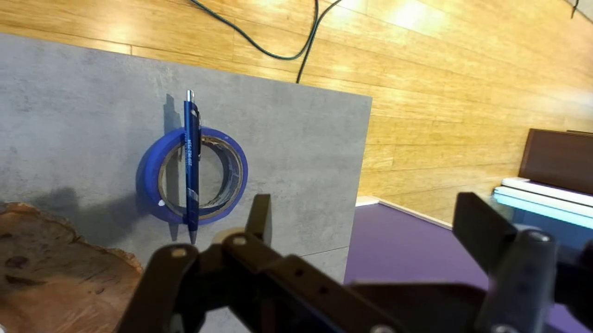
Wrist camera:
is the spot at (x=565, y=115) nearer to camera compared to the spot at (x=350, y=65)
Nope.
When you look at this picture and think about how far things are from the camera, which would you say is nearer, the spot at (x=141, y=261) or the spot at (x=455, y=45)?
I'd say the spot at (x=141, y=261).
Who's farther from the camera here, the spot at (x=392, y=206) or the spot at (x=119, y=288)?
It would be the spot at (x=392, y=206).
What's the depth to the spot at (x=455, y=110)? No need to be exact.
It's about 7 ft away.
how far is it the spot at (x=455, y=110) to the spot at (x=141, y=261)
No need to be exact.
It comes to 7 ft.
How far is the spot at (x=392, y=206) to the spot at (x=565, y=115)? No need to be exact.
My estimate is 8 ft.
